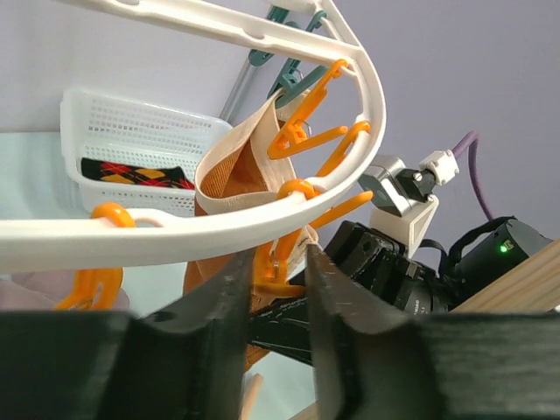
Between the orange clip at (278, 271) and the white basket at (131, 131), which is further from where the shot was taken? The white basket
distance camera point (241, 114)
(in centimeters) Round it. 97 cm
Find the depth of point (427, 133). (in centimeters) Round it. 68 cm
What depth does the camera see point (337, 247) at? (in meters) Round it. 0.28 m
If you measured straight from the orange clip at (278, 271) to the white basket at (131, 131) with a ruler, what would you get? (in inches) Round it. 25 in
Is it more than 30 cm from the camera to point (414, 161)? Yes
